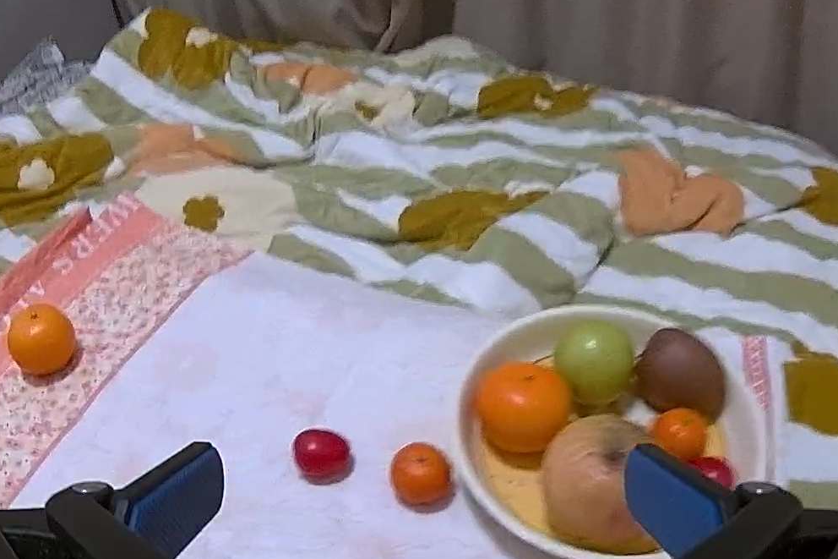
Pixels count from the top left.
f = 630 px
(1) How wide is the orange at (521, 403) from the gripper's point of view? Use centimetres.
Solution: Around 5.7 cm, I'd say.
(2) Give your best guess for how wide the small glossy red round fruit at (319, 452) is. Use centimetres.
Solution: Around 3.5 cm, I'd say.
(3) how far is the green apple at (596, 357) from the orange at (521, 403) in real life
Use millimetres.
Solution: Best guess: 61 mm.
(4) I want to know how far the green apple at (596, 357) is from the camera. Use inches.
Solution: Somewhere near 15.0 in.
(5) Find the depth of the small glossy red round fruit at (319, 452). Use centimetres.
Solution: The depth is 36.7 cm.
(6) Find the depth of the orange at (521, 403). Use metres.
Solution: It's roughly 0.359 m from the lens.
